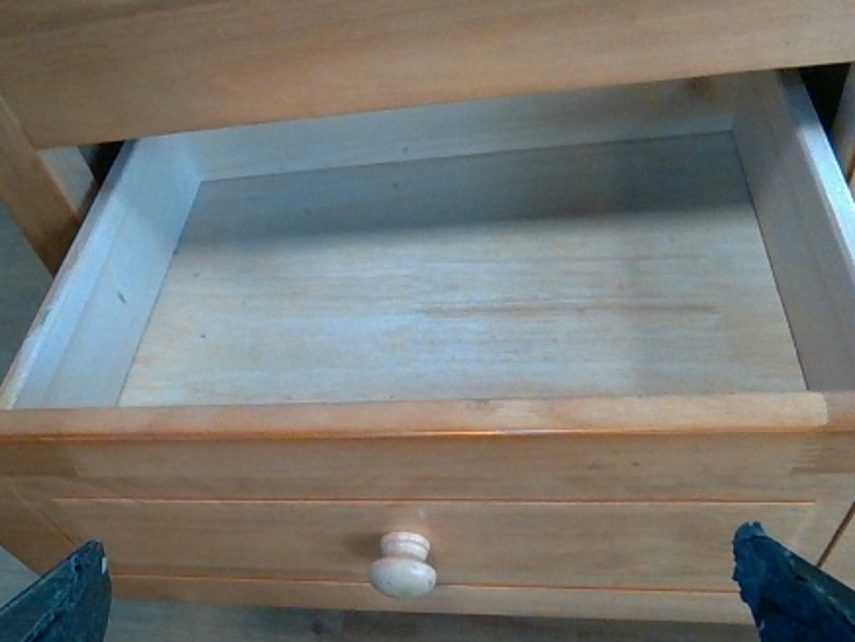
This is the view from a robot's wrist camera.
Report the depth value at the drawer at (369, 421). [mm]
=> 245 millimeters.
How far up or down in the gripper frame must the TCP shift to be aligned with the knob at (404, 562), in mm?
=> Nudge it 125 millimeters down.
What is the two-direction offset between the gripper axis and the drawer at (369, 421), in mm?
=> Go 2 millimeters to the left and 62 millimeters down.
